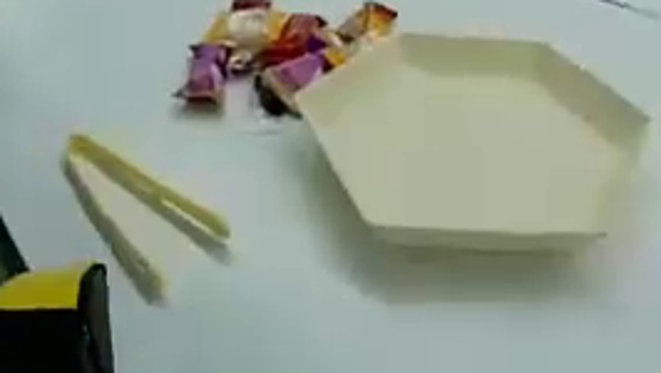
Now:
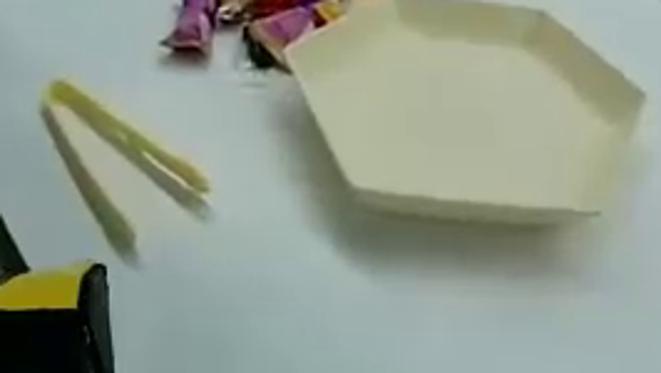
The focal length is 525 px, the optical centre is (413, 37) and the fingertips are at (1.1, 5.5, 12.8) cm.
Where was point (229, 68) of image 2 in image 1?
[243, 116]
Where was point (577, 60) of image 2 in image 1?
[581, 89]
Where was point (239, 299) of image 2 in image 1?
[262, 336]
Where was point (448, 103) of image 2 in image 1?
[457, 138]
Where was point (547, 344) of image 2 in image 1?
[564, 364]
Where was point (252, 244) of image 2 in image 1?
[271, 284]
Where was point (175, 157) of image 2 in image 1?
[195, 204]
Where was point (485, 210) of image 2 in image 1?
[497, 238]
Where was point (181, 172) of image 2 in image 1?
[202, 218]
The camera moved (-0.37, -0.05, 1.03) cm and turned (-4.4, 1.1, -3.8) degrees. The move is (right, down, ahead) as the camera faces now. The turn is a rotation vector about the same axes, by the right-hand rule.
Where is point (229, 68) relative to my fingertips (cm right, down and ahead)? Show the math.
In image 1: (243, 116)
Lens distortion: small
With the camera's turn undone = (243, 116) rotated by (4.4, -1.1, 3.8) degrees = (230, 64)
Disparity in y = 64 - 68 = -4 px, too small to triangulate
Depth by eye ≈ 33.6 cm
Right of the camera ≈ -12.3 cm
Down from the camera ≈ 2.1 cm
From the fingertips = (right, down, depth) - fingertips = (-12.3, 2.1, 33.6) - (1.1, 5.5, 12.8) = (-13.4, -3.4, 20.8) cm
Between the fingers? no
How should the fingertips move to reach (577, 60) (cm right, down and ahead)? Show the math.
In image 1: (581, 89)
Lens distortion: too large to triangulate
Depth by eye ≈ 35.2 cm
Right of the camera ≈ 11.4 cm
Down from the camera ≈ 1.6 cm
From the fingertips = (right, down, depth) - fingertips = (11.4, 1.6, 35.2) - (1.1, 5.5, 12.8) = (10.3, -3.9, 22.4) cm
Between the fingers? no
